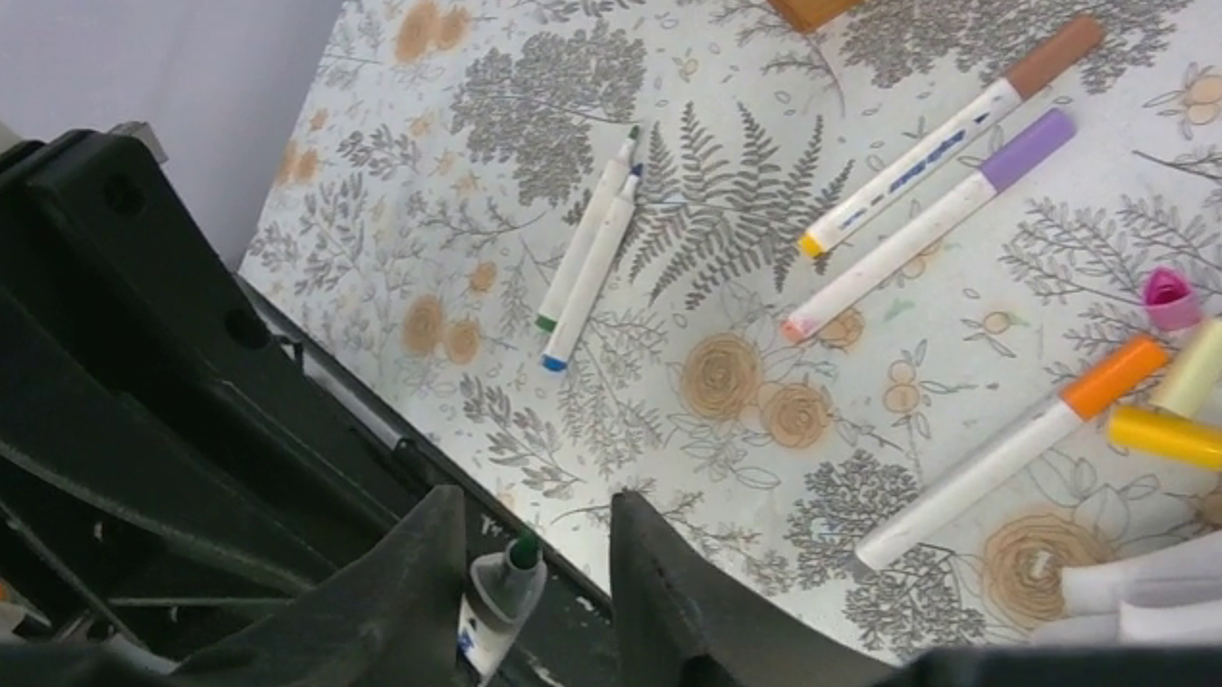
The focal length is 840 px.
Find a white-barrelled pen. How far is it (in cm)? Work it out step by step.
Position in the image: (609, 235)
Edges: (552, 368), (640, 167)
Apparent size = √((640 - 552)² + (368 - 167)²) = 219 px
Real size ≈ 11.0 cm
Distance from the camera = focal length · real size / apparent size = 840 · 11.0 / 219 = 42.2 cm
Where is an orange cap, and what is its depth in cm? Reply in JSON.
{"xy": [1136, 360], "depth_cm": 26.0}
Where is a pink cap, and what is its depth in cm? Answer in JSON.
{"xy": [1171, 297], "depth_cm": 24.6}
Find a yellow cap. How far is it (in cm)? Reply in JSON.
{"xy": [1176, 437], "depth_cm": 24.9}
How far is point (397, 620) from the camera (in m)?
0.087
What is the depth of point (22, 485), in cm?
15.4
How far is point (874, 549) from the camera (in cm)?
30.2
